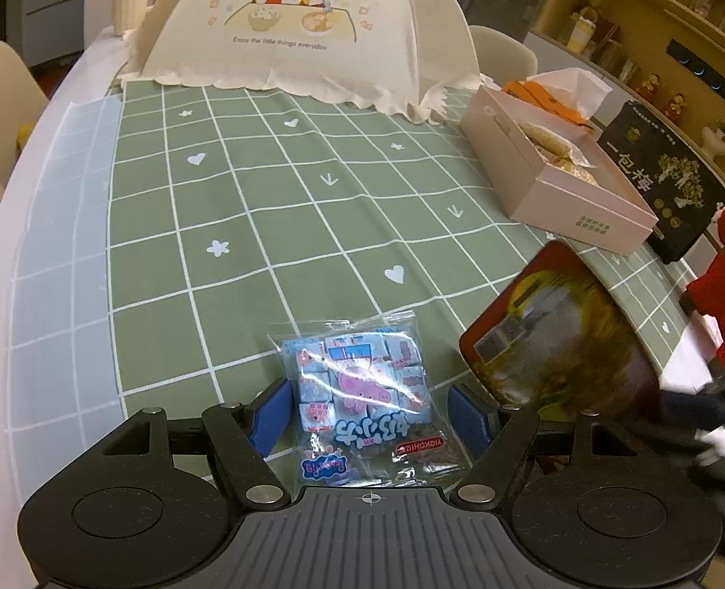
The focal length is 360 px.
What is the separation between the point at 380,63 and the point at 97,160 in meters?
0.335

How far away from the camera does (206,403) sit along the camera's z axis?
14.9 cm

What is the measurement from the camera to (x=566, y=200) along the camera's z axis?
29.0 centimetres

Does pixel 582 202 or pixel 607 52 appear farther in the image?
pixel 607 52

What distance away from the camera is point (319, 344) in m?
0.165

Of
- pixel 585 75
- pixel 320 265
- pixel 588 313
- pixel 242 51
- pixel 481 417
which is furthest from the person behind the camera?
pixel 585 75

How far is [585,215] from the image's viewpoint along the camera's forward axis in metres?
0.304

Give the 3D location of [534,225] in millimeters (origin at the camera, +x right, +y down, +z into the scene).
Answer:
(166, -68, 316)

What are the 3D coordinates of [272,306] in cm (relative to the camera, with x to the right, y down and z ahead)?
(-4.8, 0.6, 19.0)

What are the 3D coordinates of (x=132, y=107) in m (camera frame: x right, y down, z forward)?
(-0.250, -0.204, 0.291)

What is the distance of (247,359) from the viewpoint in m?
0.168

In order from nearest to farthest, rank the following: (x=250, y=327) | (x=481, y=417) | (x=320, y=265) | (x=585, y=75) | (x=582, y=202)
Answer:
(x=481, y=417)
(x=250, y=327)
(x=320, y=265)
(x=582, y=202)
(x=585, y=75)

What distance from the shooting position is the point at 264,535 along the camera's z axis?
4.8 centimetres

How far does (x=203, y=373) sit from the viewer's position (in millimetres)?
157

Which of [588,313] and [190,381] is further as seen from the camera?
[190,381]

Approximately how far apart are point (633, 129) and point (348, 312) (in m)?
0.568

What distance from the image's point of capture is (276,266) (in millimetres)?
207

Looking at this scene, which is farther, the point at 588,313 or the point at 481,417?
the point at 588,313

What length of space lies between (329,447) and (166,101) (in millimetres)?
382

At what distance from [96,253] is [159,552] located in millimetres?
205

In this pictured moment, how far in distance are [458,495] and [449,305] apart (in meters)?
0.172

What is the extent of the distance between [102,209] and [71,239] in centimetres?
3.3

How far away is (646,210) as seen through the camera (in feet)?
1.060
